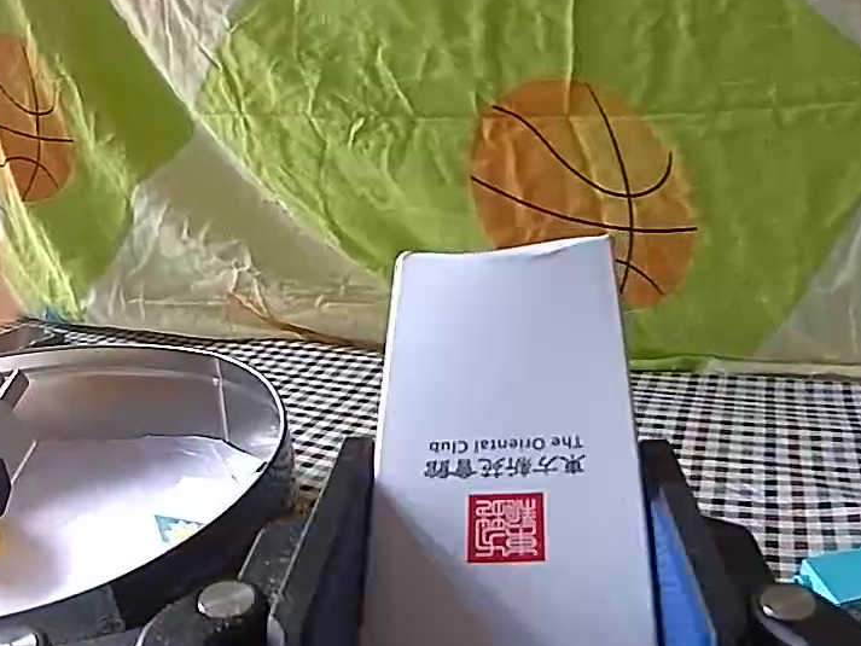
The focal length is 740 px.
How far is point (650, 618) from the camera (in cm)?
9.0
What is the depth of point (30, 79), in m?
0.568
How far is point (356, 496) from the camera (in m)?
0.103
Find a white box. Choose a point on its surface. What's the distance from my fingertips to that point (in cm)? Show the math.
Where the fingertips would meet: at (507, 471), depth ≈ 12.9 cm
White box: at (508, 576), depth ≈ 9.5 cm
Forward = object depth − fingertip depth = 9.5 − 12.9 = -3.4 cm
Right of the fingertips ≈ 0.0 cm
Down from the fingertips ≈ 0.6 cm
Distance = √(forward² + right² + down²) = √((-3.4)² + 0.0² + 0.6²) = 3.5 cm
